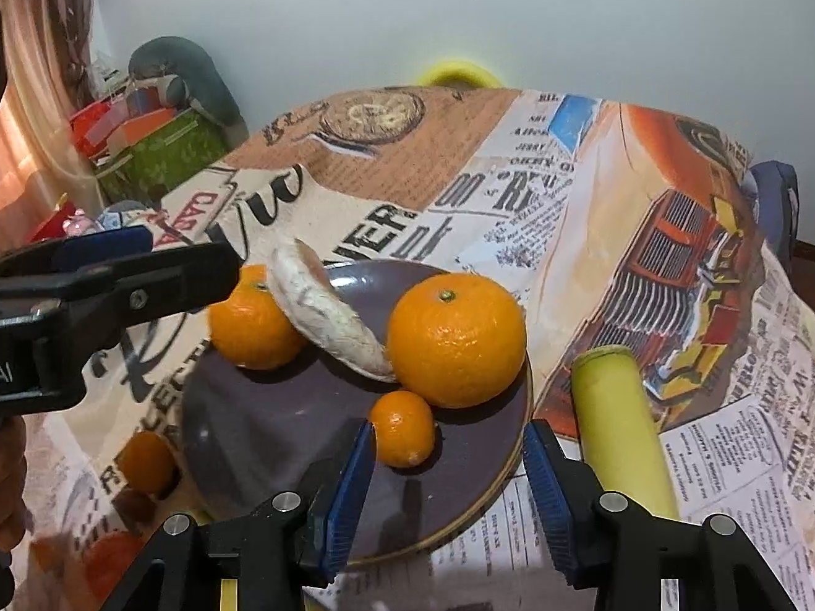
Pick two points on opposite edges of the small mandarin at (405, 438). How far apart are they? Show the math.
Physical size ≈ 3.4 cm
Edge pixels: (396, 391), (411, 467)
Size in the image = √((411 − 396)² + (467 − 391)²) = 77 px
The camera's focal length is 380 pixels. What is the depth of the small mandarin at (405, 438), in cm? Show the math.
Depth = focal length × physical size / size in the image = 380 × 3.4 / 77 = 16.8 cm
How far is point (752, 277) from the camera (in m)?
0.24
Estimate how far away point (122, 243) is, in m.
0.13
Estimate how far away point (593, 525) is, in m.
0.07
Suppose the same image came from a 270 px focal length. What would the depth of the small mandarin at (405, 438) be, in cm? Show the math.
Depth = focal length × physical size / size in the image = 270 × 3.4 / 77 = 11.9 cm
